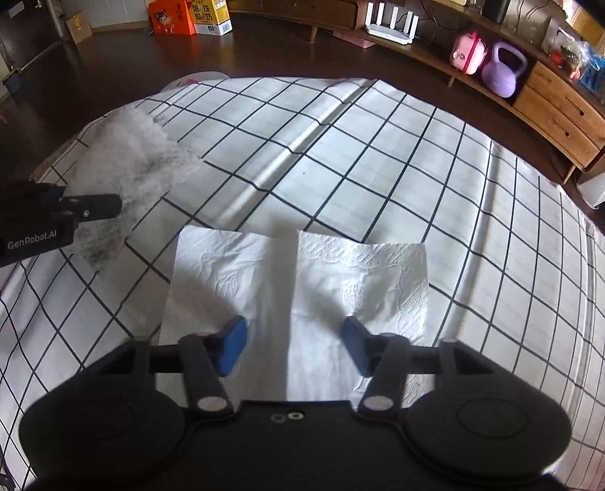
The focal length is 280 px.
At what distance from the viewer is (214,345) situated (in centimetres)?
9.2

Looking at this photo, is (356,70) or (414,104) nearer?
(414,104)

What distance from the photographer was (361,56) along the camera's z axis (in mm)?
1222

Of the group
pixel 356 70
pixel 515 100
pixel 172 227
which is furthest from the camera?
pixel 356 70

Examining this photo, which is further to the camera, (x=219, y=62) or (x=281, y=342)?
(x=219, y=62)

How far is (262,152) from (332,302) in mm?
128

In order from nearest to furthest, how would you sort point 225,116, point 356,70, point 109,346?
point 109,346 < point 225,116 < point 356,70

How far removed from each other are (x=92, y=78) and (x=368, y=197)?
228.4 cm

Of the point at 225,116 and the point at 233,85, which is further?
the point at 233,85

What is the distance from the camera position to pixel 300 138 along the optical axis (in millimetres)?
219

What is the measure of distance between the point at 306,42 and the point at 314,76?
42.8cm

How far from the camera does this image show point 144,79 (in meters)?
1.209

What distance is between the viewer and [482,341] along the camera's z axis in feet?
0.494

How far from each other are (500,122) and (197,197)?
1.536 metres

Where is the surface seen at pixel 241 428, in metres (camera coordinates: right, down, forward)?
(-0.011, 0.035, 0.049)

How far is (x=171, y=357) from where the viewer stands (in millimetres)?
78

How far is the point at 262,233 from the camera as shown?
0.180m

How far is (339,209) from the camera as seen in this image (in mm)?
189

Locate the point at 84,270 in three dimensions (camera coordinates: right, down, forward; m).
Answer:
(-0.158, 0.010, 0.166)

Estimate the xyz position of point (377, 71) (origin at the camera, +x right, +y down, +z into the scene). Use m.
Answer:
(0.404, -0.940, 1.161)

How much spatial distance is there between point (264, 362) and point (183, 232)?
9.5 centimetres

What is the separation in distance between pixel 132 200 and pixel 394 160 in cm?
20.8

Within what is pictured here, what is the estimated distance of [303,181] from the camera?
199 mm
